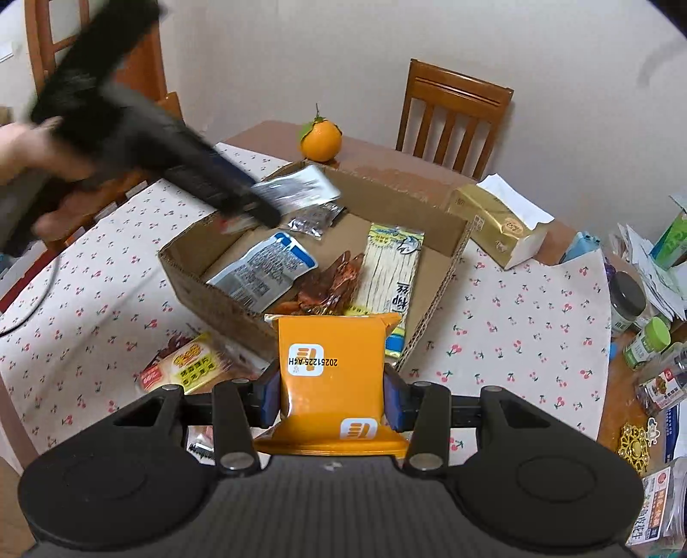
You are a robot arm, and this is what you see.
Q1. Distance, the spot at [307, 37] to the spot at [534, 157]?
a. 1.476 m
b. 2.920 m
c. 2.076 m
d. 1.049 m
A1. d

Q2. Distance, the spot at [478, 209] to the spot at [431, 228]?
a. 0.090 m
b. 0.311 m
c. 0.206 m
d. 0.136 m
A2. a

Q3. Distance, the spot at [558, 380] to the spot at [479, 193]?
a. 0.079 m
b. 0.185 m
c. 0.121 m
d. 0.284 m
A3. d

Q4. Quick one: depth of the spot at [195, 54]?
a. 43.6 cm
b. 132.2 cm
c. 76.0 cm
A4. b

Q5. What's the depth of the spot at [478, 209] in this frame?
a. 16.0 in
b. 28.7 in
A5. a

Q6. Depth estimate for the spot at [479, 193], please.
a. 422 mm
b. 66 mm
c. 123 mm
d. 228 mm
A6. a

